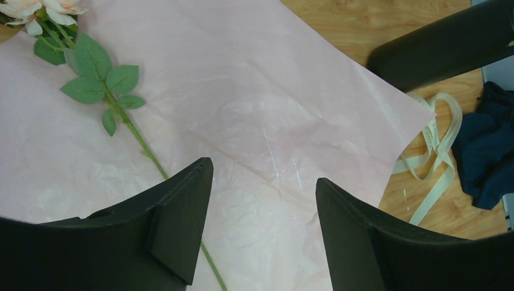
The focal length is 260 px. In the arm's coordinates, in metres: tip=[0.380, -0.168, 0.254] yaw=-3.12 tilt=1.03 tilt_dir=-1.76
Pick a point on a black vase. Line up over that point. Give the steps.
Black vase: at (461, 42)
Where the gripper would land: (205, 179)
Error right in the image ≈ 0.300 m
Error up in the image ≈ 0.185 m
Image right, in the arm's axes = (cos(yaw), sin(yaw)) = (cos(-3.12), sin(-3.12)) = (-1.000, -0.022)
Image up, in the arm's axes = (-sin(yaw), cos(yaw)) = (0.022, -1.000)
Move = error right × image right + error up × image up = 0.300 × (-1.000, -0.022) + 0.185 × (0.022, -1.000) = (-0.296, -0.192) m
Goal = tip + move = (0.380, -0.168) + (-0.296, -0.192) = (0.084, -0.360) m
Length of the move = √((-0.296)² + (-0.192)²) = 0.353 m
Lined up to begin with (within 0.02 m)? 0.353 ≥ 0.02, so no
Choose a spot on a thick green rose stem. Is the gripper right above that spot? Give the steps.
Thick green rose stem: at (118, 111)
Where the gripper would land: (205, 179)
Error right in the image ≈ -0.113 m
Error up in the image ≈ 0.079 m
Image right, in the arm's axes = (cos(yaw), sin(yaw)) = (cos(-3.12), sin(-3.12)) = (-1.000, -0.022)
Image up, in the arm's axes = (-sin(yaw), cos(yaw)) = (0.022, -1.000)
Move = error right × image right + error up × image up = -0.113 × (-1.000, -0.022) + 0.079 × (0.022, -1.000) = (0.115, -0.077) m
Goal = tip + move = (0.380, -0.168) + (0.115, -0.077) = (0.495, -0.245) m
Length of the move = √(0.115² + (-0.077)²) = 0.138 m
Lined up (within 0.02 m)? 0.138 ≥ 0.02, so no
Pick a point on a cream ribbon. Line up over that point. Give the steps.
Cream ribbon: at (407, 163)
Where the gripper would land: (205, 179)
Error right in the image ≈ 0.380 m
Error up in the image ≈ 0.038 m
Image right, in the arm's axes = (cos(yaw), sin(yaw)) = (cos(-3.12), sin(-3.12)) = (-1.000, -0.022)
Image up, in the arm's axes = (-sin(yaw), cos(yaw)) = (0.022, -1.000)
Move = error right × image right + error up × image up = 0.380 × (-1.000, -0.022) + 0.038 × (0.022, -1.000) = (-0.379, -0.046) m
Goal = tip + move = (0.380, -0.168) + (-0.379, -0.046) = (0.001, -0.214) m
Length of the move = √((-0.379)² + (-0.046)²) = 0.382 m
Lined up to begin with (within 0.02 m)? 0.382 ≥ 0.02, so no
